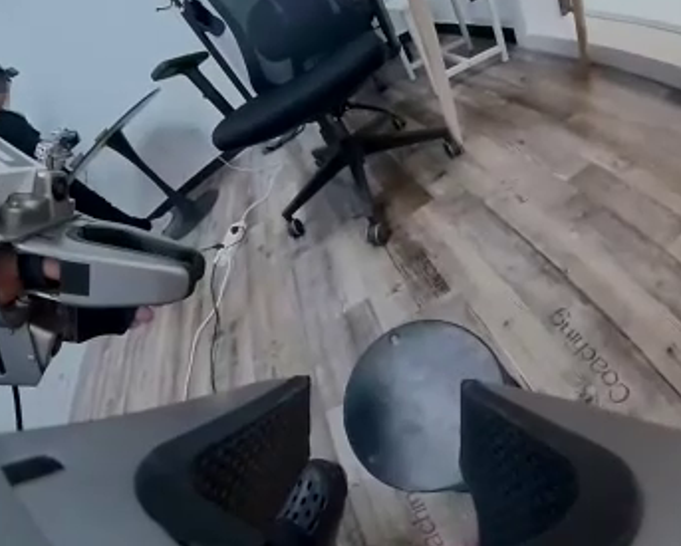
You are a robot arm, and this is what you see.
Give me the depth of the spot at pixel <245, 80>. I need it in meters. 1.62 m.
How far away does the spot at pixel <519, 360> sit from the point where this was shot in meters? 0.50 m.
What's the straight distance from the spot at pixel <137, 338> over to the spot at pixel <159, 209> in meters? 1.38 m.
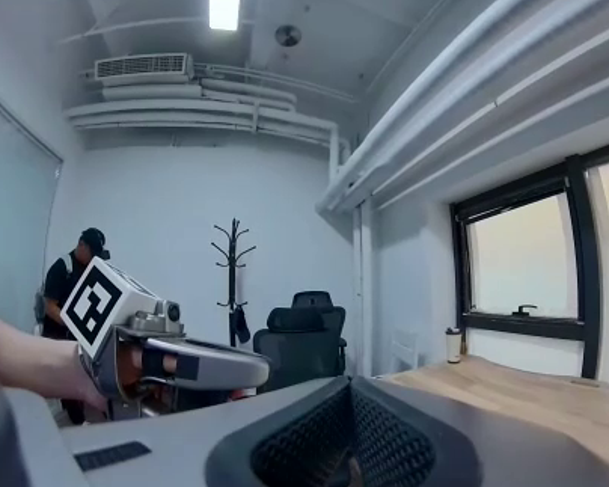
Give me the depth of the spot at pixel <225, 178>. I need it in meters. 2.33 m.
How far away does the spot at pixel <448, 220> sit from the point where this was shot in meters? 1.50 m.
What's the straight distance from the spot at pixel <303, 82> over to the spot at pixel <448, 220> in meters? 1.89 m.
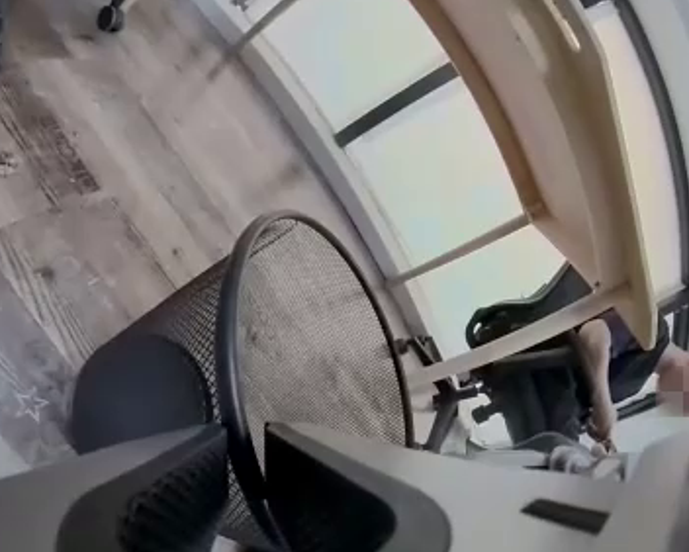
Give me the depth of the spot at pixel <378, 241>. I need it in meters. 1.38 m.
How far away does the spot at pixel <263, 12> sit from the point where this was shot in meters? 1.25 m.
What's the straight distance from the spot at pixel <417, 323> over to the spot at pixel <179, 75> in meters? 1.42 m.
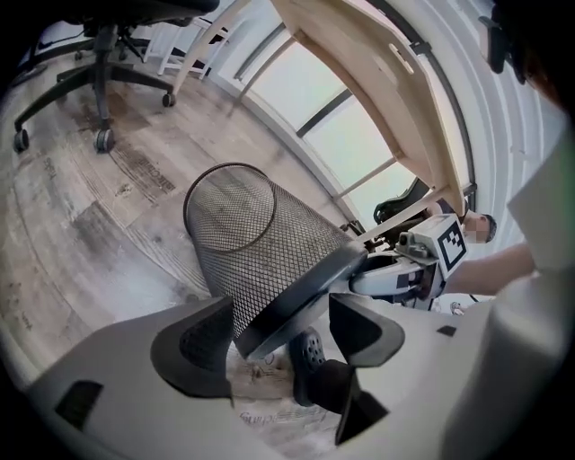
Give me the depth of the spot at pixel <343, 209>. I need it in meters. 1.32 m.
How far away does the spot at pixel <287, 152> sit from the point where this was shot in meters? 1.00 m.
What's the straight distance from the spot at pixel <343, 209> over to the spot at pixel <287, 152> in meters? 0.79 m.
